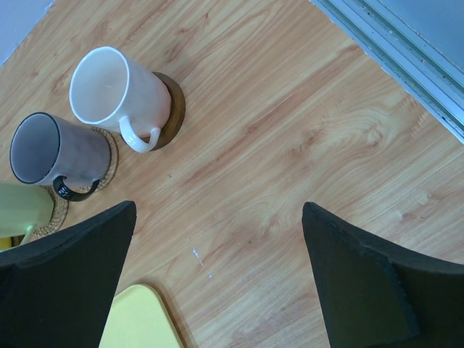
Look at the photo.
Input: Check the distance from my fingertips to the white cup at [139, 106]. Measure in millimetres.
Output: 207 mm
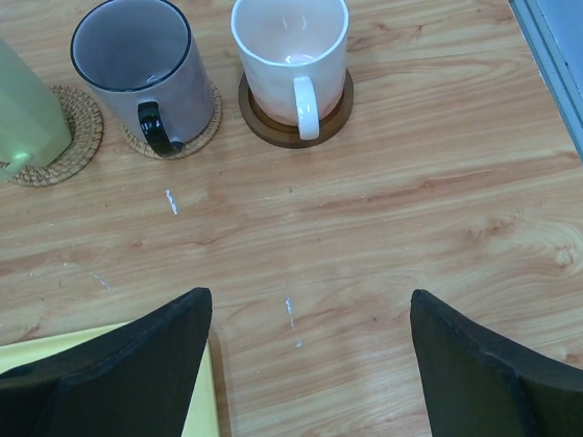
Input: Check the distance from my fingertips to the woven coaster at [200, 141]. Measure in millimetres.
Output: 276 mm
